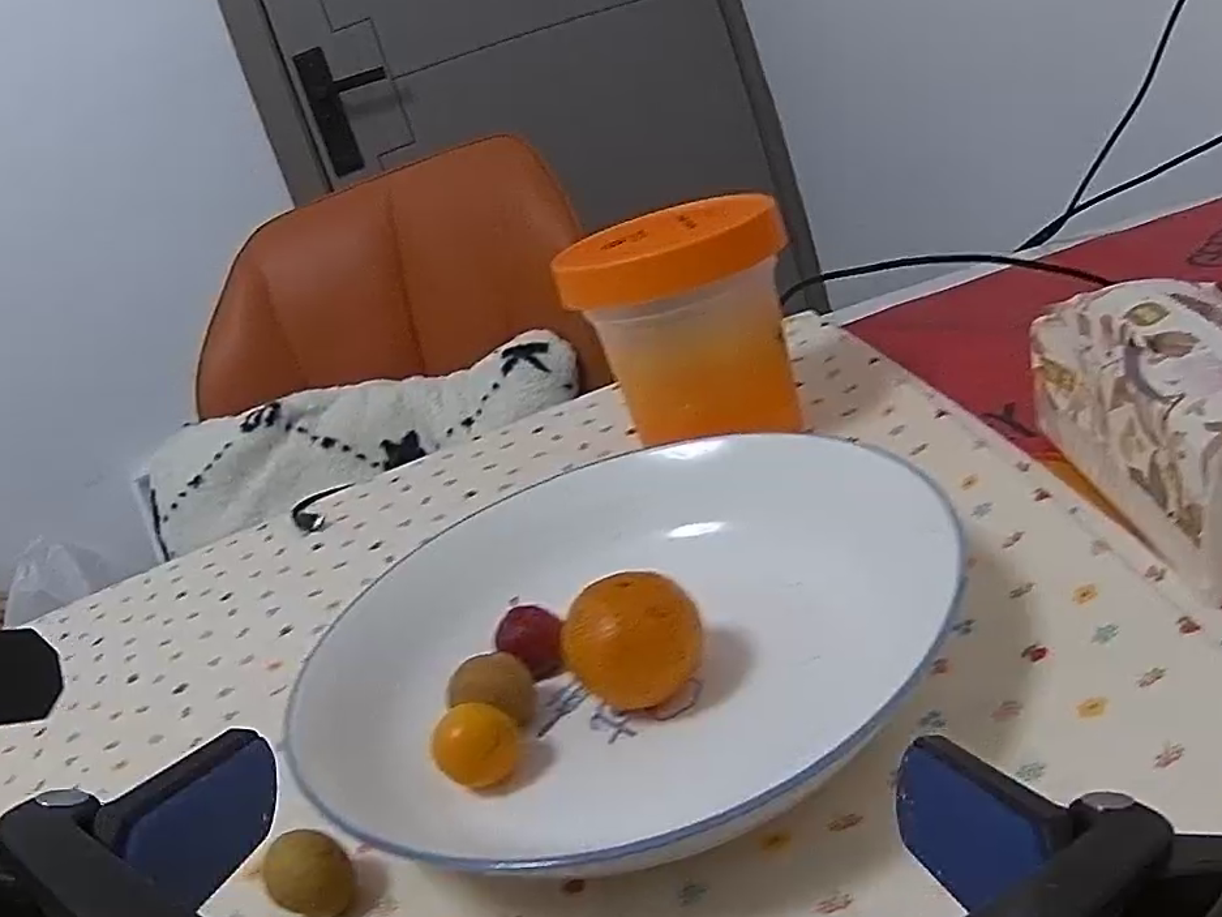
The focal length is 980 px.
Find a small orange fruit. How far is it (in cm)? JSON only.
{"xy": [635, 637], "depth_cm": 26.3}
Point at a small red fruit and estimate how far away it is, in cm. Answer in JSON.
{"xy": [527, 631], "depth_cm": 30.7}
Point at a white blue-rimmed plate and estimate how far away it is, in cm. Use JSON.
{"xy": [817, 555], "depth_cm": 30.4}
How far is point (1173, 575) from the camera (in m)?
0.246
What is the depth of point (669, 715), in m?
0.274
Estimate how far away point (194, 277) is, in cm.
160.0
